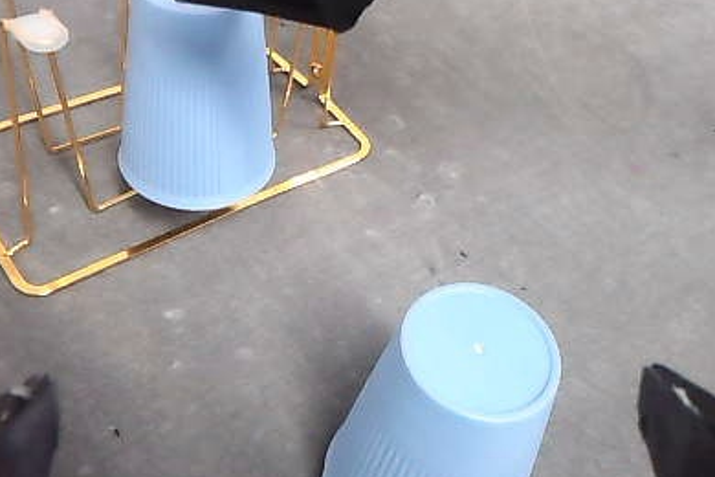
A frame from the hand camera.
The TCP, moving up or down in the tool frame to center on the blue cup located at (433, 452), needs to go 0.111 meters down.
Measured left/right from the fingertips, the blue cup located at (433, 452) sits 0.027 meters right.
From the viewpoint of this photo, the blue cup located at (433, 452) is 0.285 meters away.
